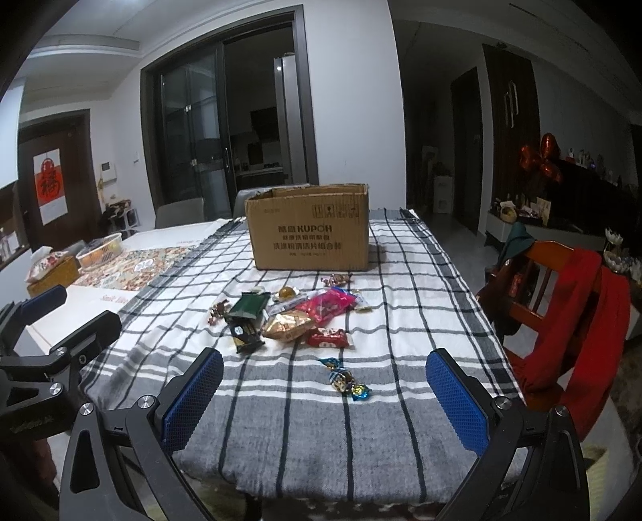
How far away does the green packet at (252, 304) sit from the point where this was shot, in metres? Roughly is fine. Roughly 0.38 metres
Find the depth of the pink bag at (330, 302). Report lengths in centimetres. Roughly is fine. Roughly 37 centimetres
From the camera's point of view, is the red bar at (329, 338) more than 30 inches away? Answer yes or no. No
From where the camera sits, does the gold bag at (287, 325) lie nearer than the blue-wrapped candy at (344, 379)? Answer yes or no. No
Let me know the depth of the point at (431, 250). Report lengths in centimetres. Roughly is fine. Roughly 54 centimetres
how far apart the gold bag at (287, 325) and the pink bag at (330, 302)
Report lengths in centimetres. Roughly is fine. Roughly 9 centimetres
